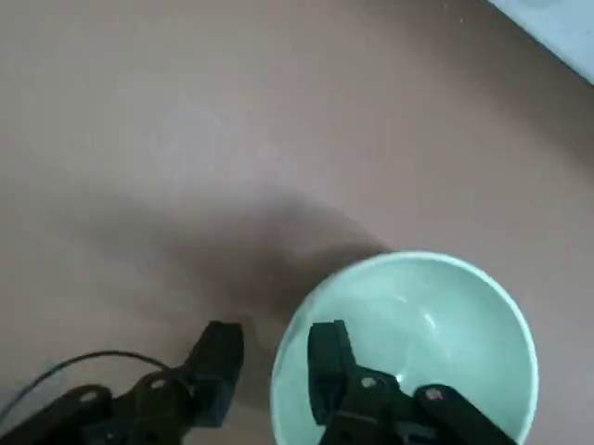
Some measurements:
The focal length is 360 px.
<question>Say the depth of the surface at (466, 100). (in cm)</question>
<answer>21.0</answer>
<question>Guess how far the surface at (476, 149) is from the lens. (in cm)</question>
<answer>21.3</answer>
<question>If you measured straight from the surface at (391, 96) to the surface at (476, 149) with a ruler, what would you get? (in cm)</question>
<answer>6.1</answer>
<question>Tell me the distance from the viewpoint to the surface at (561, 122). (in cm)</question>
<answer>21.9</answer>
